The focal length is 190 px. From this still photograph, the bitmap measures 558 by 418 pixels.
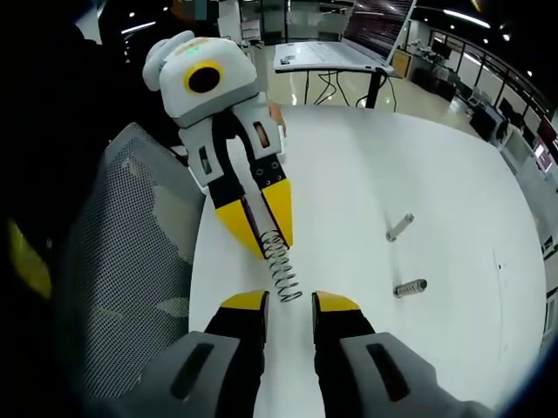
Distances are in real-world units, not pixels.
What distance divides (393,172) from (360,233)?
0.153 metres

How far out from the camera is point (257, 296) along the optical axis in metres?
0.101

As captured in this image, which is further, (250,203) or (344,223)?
(250,203)

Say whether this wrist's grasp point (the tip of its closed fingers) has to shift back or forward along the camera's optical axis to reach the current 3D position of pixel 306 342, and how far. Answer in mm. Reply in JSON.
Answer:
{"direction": "forward", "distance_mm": 48}

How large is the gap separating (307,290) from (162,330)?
205 millimetres

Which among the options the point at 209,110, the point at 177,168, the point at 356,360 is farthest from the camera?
the point at 177,168

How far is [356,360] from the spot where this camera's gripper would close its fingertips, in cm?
8.6

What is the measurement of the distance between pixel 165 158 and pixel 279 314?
0.884 ft

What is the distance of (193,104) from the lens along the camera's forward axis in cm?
11.0

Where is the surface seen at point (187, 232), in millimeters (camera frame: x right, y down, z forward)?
(-157, 32, 262)

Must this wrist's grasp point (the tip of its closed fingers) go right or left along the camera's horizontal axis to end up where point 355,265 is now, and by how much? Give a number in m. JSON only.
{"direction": "right", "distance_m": 0.085}

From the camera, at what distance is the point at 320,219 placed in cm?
25.4

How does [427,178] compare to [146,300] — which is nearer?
[146,300]

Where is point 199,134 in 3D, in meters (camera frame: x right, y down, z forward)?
(-0.074, -0.067, 0.134)

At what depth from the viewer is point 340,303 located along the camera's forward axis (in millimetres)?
89

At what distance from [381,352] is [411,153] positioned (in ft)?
1.361

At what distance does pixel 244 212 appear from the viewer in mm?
129

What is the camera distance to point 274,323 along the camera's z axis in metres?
0.187

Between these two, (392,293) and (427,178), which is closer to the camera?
(392,293)

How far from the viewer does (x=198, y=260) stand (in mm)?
231

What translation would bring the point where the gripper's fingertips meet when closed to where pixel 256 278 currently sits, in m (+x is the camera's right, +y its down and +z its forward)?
(-0.040, 0.019, 0.092)

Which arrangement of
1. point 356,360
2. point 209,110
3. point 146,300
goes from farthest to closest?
point 146,300 > point 209,110 > point 356,360

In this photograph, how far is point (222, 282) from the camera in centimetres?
21.5

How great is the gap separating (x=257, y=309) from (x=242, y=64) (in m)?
0.156

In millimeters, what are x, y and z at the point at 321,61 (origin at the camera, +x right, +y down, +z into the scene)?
(74, -317, 284)

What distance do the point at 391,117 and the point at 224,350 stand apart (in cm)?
56.9

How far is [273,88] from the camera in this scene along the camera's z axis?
2.239m
